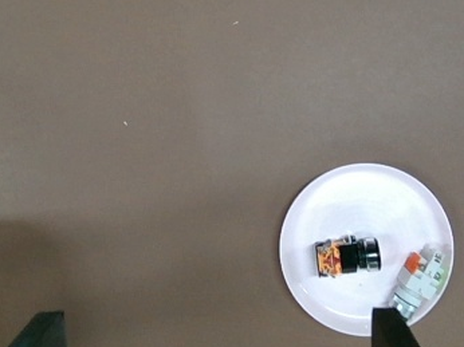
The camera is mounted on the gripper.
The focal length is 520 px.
How should I move, left or right, to get my gripper in line with the white plate at (373, 201)? Answer: right
how far ahead along the gripper direction is the white plate at (373, 201)
Answer in centimetres. Roughly is fine. Answer: Around 40 centimetres to go.
